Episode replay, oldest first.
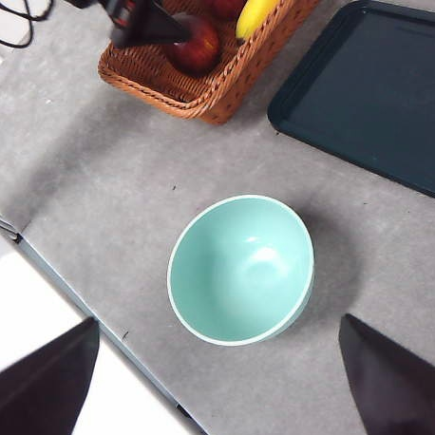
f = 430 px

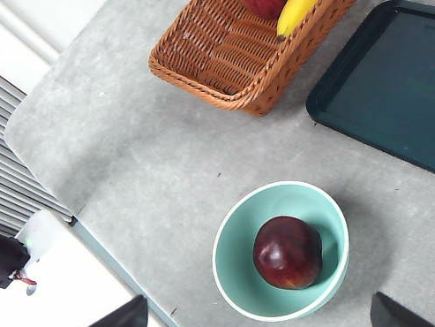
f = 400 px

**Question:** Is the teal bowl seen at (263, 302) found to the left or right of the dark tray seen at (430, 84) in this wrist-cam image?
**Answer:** Left

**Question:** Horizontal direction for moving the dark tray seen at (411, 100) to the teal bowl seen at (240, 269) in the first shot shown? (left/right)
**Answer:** Left

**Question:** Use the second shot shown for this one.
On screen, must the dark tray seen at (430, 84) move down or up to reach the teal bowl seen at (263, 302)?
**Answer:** Down

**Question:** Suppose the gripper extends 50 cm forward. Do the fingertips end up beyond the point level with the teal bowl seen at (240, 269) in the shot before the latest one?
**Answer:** Yes

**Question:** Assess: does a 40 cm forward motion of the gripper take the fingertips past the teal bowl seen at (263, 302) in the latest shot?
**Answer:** Yes

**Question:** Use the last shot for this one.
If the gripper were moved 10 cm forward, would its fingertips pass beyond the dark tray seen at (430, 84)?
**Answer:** No

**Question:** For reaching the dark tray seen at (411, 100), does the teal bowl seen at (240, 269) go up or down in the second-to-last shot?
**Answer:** Up

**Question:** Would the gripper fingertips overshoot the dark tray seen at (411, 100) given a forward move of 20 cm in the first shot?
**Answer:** No

